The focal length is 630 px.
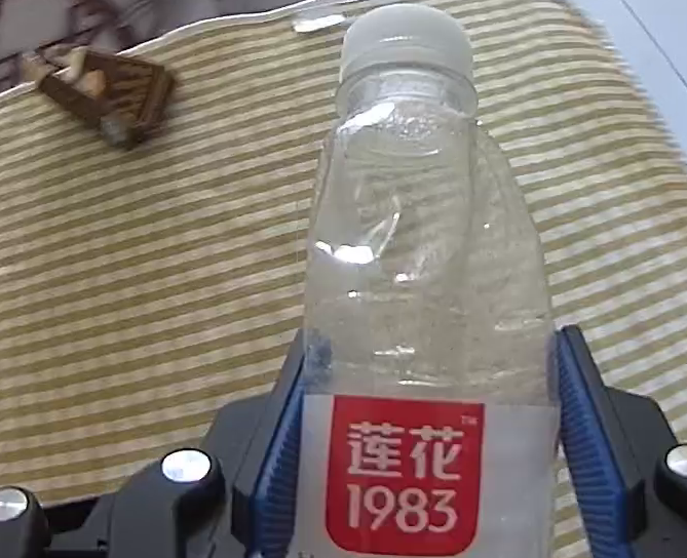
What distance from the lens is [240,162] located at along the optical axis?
30.1 cm

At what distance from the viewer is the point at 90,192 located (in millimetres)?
304

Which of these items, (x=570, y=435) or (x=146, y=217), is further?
(x=146, y=217)

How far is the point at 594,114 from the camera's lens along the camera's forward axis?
0.959 ft

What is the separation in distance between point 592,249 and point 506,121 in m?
0.079

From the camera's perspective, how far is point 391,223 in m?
0.112

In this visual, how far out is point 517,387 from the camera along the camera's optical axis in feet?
0.331

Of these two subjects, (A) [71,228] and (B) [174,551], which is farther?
(A) [71,228]

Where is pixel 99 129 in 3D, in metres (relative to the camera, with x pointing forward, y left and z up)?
(0.306, 0.129, 0.073)

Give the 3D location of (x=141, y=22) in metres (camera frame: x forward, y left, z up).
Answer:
(0.352, 0.129, 0.152)

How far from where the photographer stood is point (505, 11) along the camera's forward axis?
1.072 ft

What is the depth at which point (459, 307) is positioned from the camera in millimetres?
106

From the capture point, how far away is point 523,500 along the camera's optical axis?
0.315 feet

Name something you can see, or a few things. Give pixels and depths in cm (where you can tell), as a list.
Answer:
- clear plastic bottle (408, 361)
- striped worktop (37, 279): 28.7 cm

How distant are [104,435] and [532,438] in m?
0.210

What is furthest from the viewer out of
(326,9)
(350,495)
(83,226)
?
(326,9)

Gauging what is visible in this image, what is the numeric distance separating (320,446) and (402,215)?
0.043 meters

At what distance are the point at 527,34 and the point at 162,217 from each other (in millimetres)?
216
